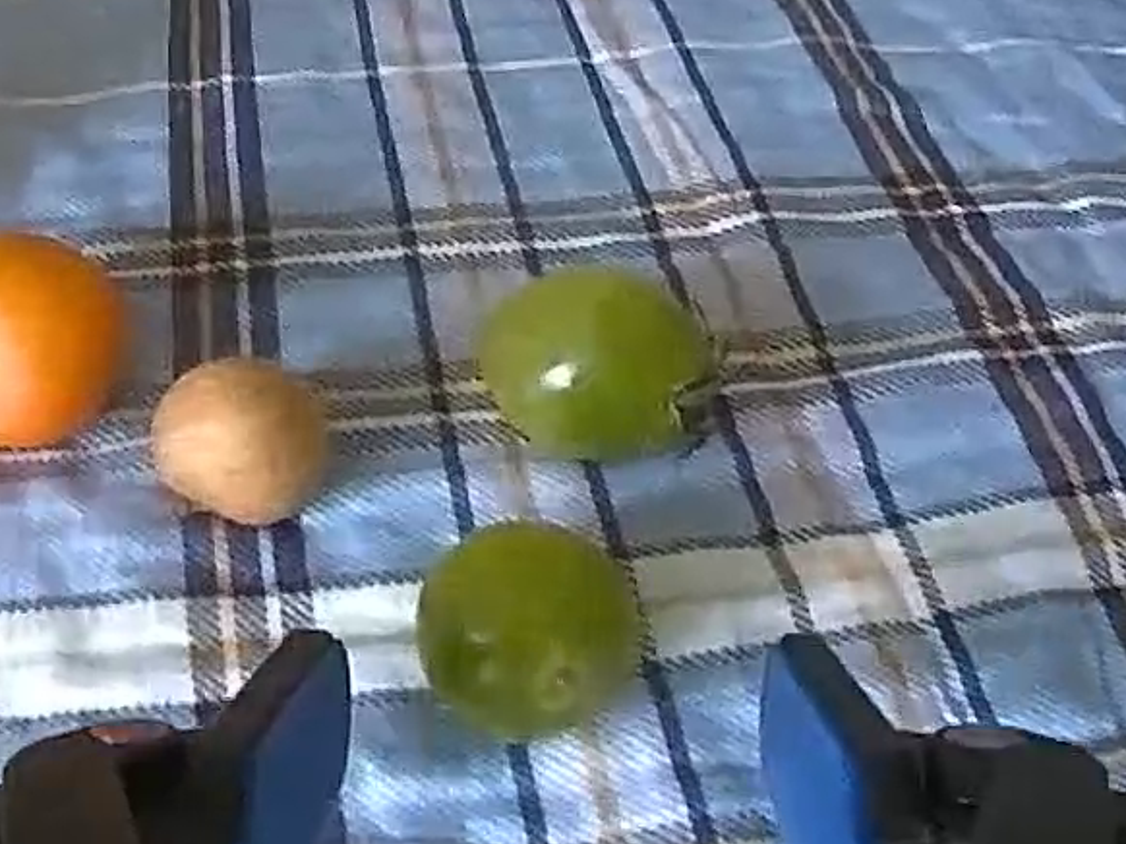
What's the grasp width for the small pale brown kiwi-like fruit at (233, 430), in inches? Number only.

0.9

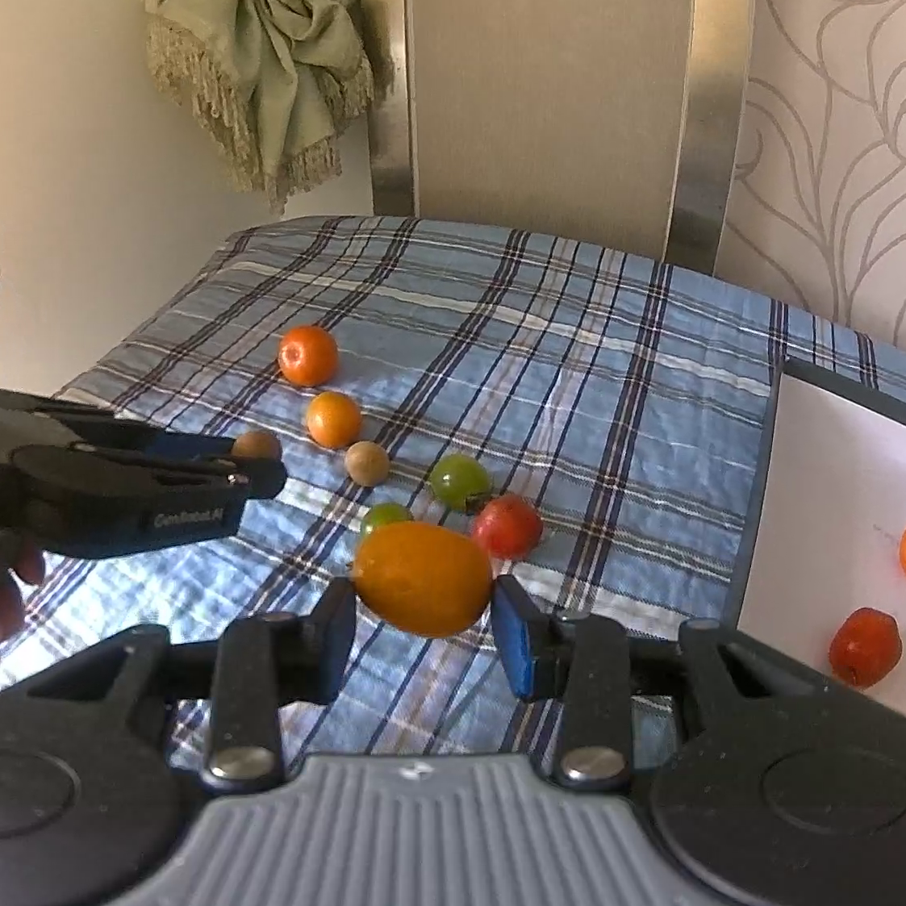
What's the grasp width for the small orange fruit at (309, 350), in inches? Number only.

1.5

